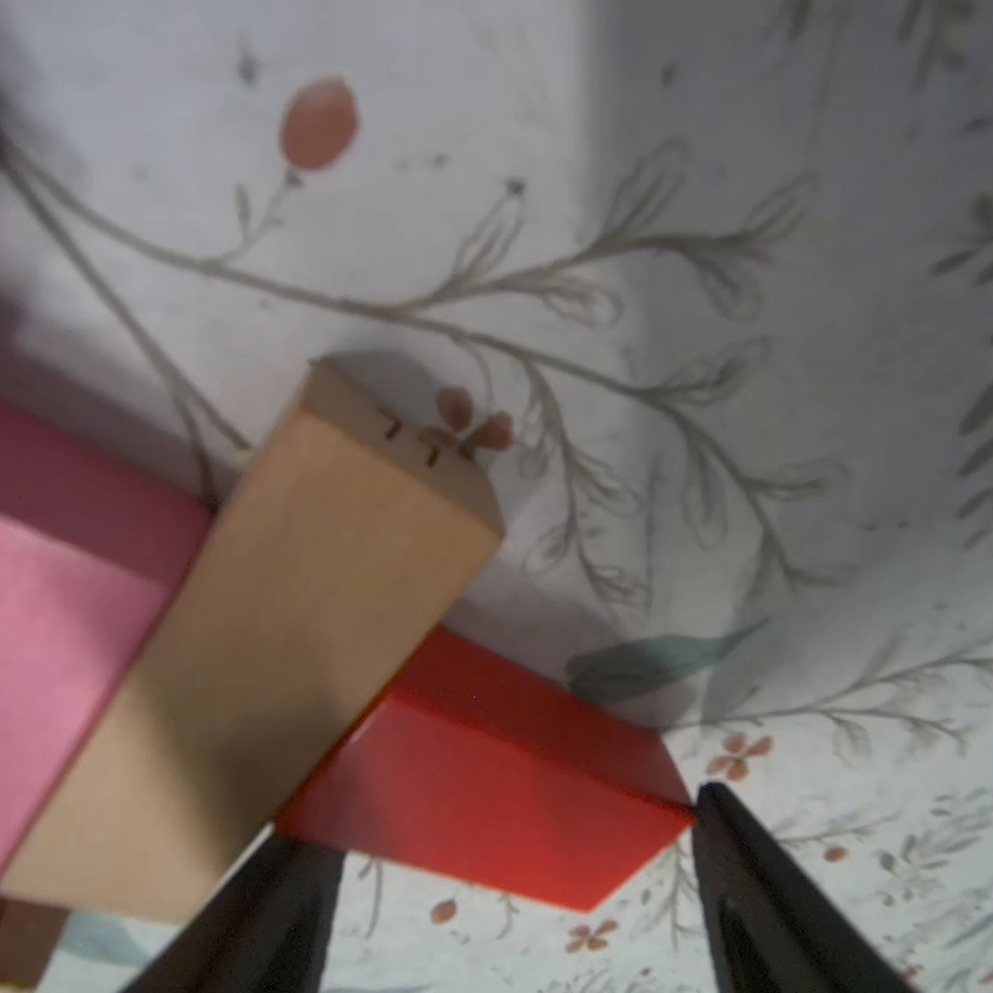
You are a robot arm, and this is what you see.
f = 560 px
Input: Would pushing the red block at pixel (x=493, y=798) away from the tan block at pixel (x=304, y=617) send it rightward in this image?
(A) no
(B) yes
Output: (B)
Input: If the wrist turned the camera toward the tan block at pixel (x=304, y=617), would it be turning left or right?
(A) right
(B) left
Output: (B)
